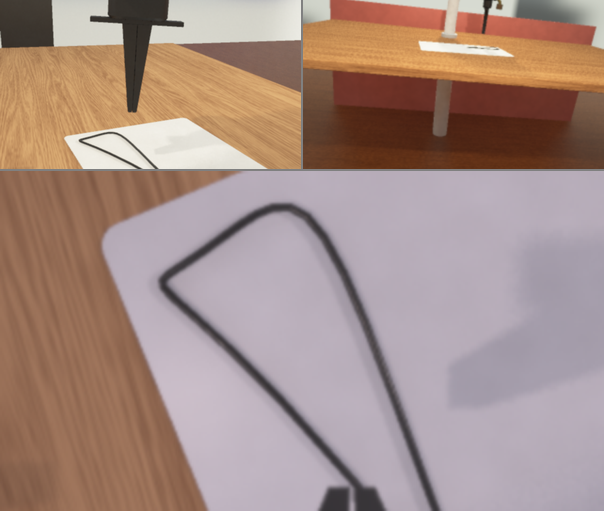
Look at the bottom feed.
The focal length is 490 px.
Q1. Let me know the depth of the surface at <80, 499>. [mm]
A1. 202 millimeters

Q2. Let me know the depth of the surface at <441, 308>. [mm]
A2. 172 millimeters

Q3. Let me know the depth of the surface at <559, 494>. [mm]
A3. 172 millimeters

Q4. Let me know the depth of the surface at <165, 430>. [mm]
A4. 193 millimeters

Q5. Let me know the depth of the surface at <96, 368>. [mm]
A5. 195 millimeters

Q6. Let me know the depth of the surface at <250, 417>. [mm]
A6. 186 millimeters

